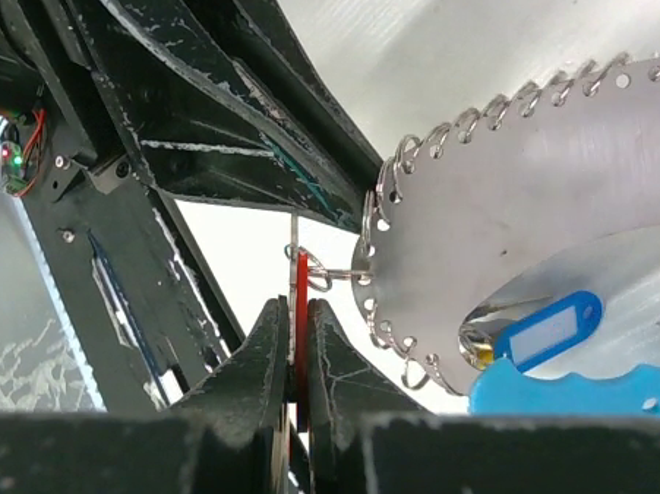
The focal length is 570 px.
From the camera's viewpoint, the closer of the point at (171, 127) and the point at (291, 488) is the point at (291, 488).
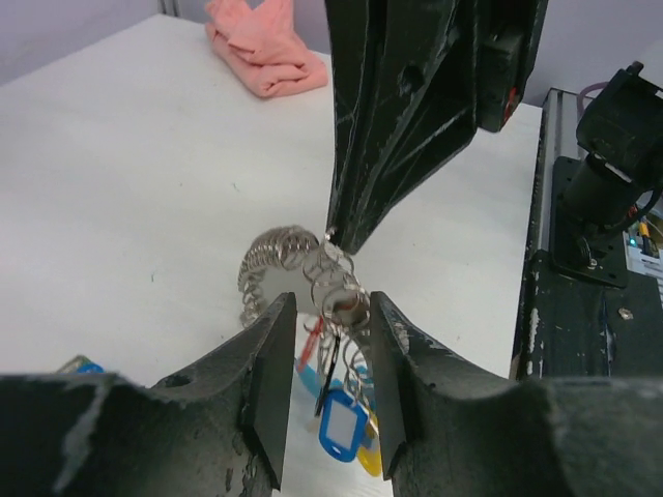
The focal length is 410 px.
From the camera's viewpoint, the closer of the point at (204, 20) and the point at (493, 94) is the point at (493, 94).
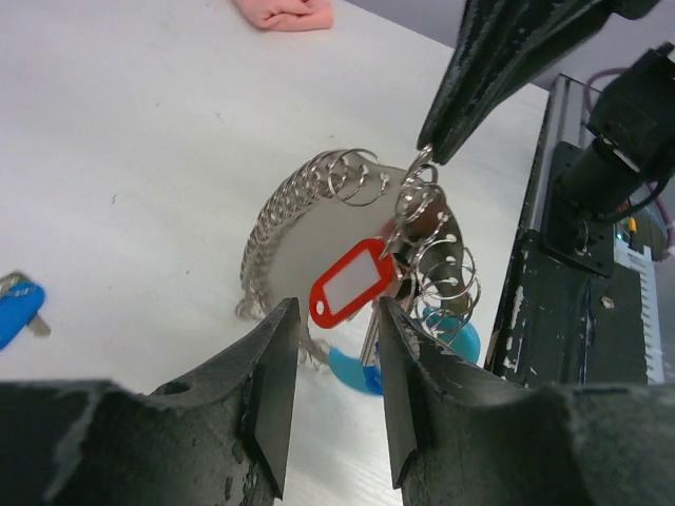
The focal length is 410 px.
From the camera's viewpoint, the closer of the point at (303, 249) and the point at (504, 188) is the point at (303, 249).
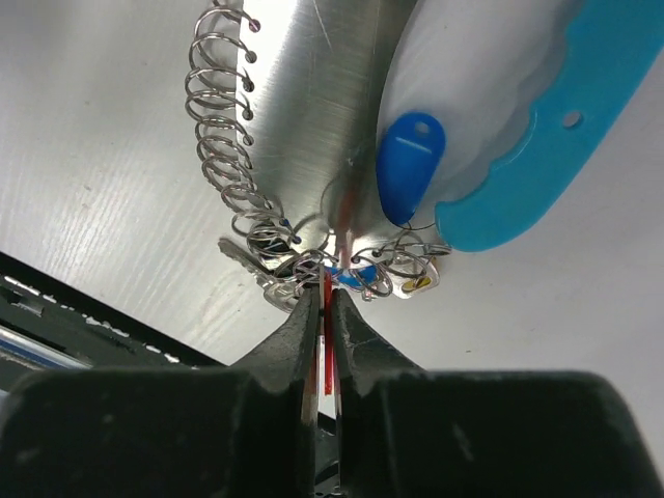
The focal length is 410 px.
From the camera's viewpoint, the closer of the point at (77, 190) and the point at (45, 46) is the point at (45, 46).
